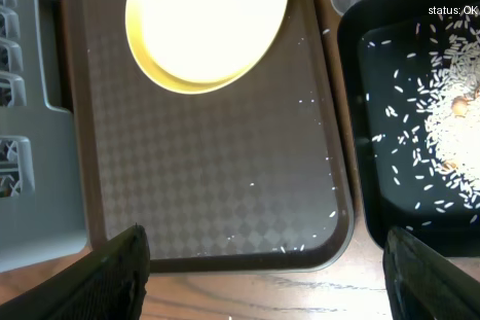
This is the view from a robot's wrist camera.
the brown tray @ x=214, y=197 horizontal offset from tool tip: 1.9 inches to the left.
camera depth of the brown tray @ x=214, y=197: 12.9 inches.
